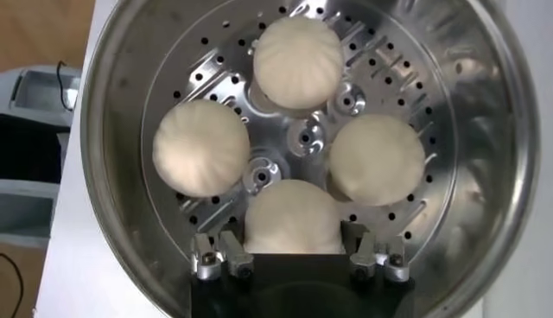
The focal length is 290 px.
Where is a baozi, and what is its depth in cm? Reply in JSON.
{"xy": [292, 216], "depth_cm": 22.4}
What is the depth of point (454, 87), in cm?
24.5
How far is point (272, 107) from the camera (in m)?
0.255
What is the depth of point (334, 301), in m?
0.130
